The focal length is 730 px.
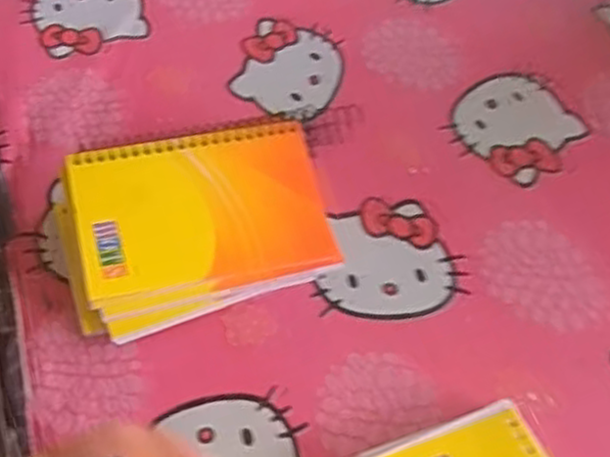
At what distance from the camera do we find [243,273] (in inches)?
15.14

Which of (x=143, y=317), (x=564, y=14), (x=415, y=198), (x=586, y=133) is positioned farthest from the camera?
(x=564, y=14)

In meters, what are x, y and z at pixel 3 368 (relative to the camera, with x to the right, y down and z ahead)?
(-0.152, 0.072, 0.353)

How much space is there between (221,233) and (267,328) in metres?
0.057

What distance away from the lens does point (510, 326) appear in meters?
0.425

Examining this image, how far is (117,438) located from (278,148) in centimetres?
18.5

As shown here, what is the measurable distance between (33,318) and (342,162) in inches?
8.06

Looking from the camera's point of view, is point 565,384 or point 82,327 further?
point 565,384

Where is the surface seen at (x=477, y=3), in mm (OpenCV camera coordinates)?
(120, -164, 556)

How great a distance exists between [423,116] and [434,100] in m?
0.018

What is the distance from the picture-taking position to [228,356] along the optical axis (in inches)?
15.07

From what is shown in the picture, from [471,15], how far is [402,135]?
12.8 cm

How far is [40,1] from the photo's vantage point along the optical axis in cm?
48.5

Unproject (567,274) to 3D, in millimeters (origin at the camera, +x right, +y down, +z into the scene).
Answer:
(140, 24, 450)

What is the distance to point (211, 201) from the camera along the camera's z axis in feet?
1.266

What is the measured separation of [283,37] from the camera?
0.510m

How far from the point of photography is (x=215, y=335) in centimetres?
38.6

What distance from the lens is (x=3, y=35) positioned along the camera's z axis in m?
0.464

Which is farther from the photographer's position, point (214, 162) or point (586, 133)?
point (586, 133)

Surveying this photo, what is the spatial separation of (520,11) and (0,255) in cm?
40.0

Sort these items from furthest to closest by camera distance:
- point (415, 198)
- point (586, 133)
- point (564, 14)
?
1. point (564, 14)
2. point (586, 133)
3. point (415, 198)

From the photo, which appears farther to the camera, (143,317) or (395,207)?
(395,207)

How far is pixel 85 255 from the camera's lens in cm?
36.1
